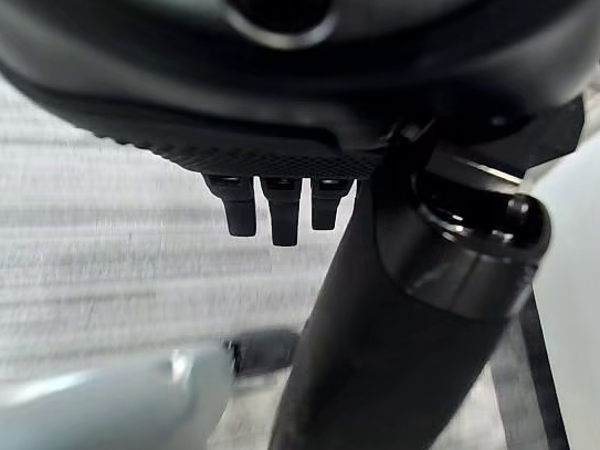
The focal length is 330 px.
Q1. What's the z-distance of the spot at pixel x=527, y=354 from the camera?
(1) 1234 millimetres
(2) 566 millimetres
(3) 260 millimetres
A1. 2

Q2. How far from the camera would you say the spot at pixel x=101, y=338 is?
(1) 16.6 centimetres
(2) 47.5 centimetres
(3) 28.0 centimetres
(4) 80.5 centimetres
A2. 2

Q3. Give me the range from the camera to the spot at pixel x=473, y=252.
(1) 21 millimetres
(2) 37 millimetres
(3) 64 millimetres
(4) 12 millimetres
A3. 3

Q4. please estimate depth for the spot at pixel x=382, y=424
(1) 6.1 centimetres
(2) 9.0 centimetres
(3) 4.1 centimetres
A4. 2

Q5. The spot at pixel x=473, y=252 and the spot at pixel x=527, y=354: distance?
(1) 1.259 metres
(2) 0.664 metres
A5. 2

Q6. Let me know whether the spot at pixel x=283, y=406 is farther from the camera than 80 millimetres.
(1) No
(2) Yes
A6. 2

